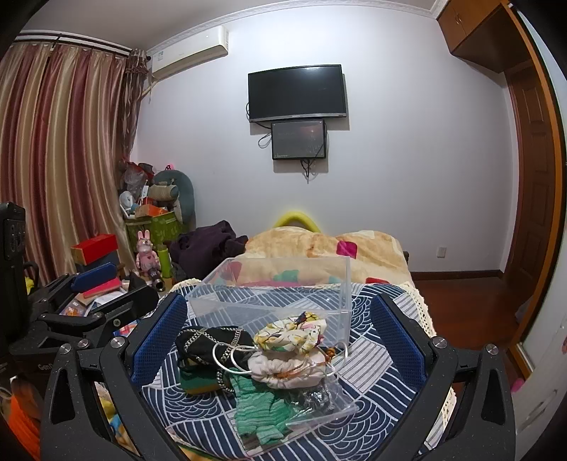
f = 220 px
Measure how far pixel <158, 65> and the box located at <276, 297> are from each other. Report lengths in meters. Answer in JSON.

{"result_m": 2.37}

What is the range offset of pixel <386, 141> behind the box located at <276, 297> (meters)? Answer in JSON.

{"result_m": 0.95}

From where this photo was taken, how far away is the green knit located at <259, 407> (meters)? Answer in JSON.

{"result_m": 0.17}

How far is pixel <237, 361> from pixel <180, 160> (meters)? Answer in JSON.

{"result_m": 1.97}

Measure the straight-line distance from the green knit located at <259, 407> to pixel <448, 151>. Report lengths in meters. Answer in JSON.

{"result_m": 1.94}

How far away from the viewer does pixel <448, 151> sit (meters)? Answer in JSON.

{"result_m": 1.24}

